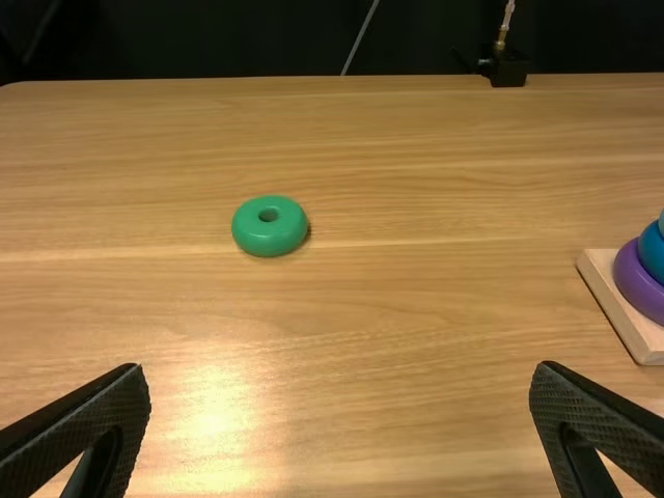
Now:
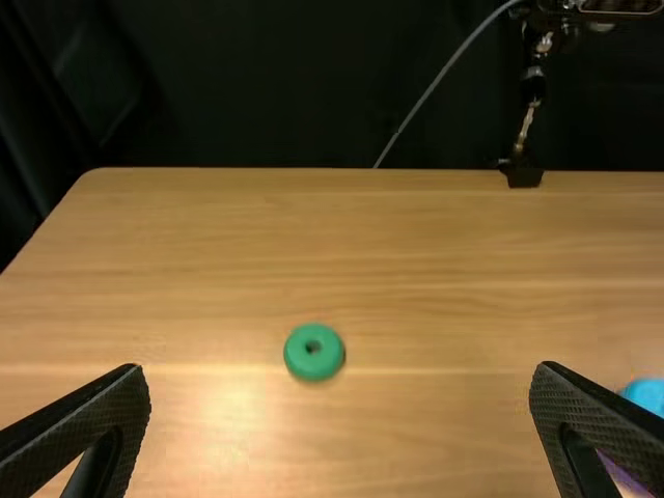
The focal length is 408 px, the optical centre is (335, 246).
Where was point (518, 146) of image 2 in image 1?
[499, 43]
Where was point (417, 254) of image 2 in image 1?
[394, 140]
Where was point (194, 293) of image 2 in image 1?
[127, 182]
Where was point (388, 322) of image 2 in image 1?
[362, 199]
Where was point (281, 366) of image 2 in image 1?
[230, 244]
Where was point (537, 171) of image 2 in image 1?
[522, 68]
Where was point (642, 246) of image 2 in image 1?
[643, 128]
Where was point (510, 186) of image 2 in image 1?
[494, 86]
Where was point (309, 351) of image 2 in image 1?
[264, 220]
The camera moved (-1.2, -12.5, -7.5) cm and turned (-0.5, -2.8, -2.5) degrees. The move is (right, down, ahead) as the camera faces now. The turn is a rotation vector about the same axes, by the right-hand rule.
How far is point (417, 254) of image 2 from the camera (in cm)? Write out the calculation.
Same point in image 1: (394, 140)
Lens distortion: small
With the camera's turn undone = (394, 140) rotated by (0.5, 2.8, 2.5) degrees = (419, 138)
Disparity in y = 138 - 254 = -116 px
Pixels from centre = 138 - 246 = -108 px
Depth = (focal length · move down - pixels from centre · move ahead) / disparity = (408 · (-12.5) - (-108) · (-7.5)) / (-116) = (-5100 - 810) / (-116) = -5910 / (-116) = 50.9 cm
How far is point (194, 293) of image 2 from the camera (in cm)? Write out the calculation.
Same point in image 1: (127, 182)
Lens distortion: small
With the camera's turn undone = (127, 182) rotated by (0.5, 2.8, 2.5) degrees = (154, 171)
Disparity in y = 171 - 293 = -122 px
Pixels from centre = 171 - 246 = -75 px
Depth = (focal length · move down - pixels from centre · move ahead) / disparity = (408 · (-12.5) - (-75) · (-7.5)) / (-122) = (-5100 - 562.5) / (-122) = -5662.5 / (-122) = 46.4 cm
